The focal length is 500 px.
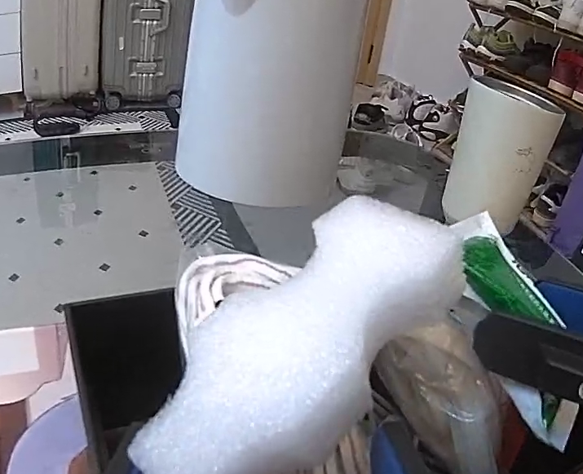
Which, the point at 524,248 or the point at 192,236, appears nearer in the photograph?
the point at 192,236

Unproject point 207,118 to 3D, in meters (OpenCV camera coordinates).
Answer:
(-0.065, -0.095, 0.386)

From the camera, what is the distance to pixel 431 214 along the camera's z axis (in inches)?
17.61

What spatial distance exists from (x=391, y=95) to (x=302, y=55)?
199.6 cm

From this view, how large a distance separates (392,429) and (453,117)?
2.04 meters

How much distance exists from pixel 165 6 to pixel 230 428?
6.156 ft

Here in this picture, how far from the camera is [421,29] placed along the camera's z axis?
7.676 feet

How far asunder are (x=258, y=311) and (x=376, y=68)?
2.80 m

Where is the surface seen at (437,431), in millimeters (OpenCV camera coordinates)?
(47, 61, 146)

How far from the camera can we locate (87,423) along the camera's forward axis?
0.12 m

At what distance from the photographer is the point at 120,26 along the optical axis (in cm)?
166.6

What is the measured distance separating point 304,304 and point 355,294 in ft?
0.04

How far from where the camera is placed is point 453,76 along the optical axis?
7.171 ft

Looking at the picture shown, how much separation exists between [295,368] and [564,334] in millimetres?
76

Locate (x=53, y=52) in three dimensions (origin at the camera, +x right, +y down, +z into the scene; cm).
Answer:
(-86.4, -71.1, 162.4)

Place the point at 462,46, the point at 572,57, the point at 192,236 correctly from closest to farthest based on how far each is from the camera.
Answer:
the point at 192,236, the point at 572,57, the point at 462,46

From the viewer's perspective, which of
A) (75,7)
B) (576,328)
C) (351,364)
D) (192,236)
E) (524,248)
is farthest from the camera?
(75,7)

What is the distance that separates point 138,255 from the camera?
0.32 metres

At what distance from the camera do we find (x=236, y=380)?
0.347ft

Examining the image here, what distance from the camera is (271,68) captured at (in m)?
0.35

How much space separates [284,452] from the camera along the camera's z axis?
98mm

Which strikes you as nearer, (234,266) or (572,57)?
(234,266)

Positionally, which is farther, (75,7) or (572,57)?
(75,7)
